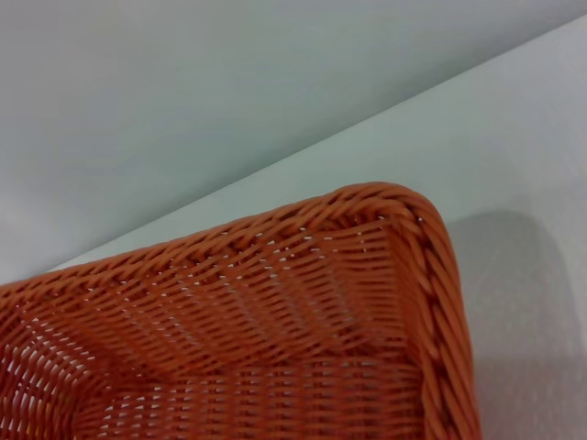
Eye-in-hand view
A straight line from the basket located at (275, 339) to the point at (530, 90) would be 21 cm long.
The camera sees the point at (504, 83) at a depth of 35 cm.
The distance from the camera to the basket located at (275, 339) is 33 cm.
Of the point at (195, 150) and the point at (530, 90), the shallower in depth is the point at (530, 90).
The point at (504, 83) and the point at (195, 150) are 26 cm apart.
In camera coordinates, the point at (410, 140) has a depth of 38 cm.
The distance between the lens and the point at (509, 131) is 33 cm.
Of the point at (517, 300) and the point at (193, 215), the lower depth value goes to the point at (517, 300).
